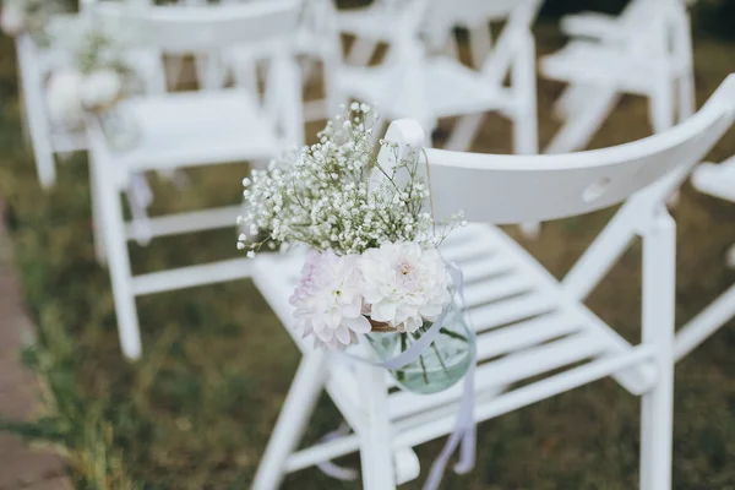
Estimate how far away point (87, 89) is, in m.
2.117
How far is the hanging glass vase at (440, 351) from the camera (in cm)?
118.1
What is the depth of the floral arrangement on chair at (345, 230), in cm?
97.3
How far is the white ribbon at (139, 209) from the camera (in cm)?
264.8
